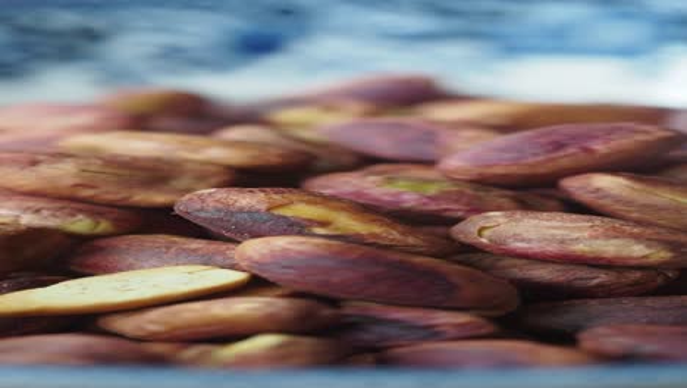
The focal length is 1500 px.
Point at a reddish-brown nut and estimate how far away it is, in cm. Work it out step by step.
Location: (301, 218)
Endpoints: (178, 203), (454, 247)
Size in the image = √((454 − 178)² + (247 − 203)²) = 279 px
Real size ≈ 1.7 cm
Depth = focal length × real size / size in the image = 1500 × 1.7 / 279 = 9.1 cm
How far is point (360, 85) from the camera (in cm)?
11.2
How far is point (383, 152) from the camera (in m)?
0.102
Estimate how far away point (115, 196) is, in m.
0.095
